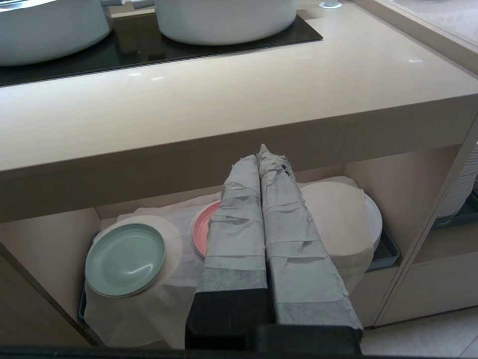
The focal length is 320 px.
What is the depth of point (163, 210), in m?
0.91
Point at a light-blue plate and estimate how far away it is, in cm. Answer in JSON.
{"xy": [125, 257], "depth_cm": 77.2}
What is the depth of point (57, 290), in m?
0.65
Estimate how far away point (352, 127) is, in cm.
45.1
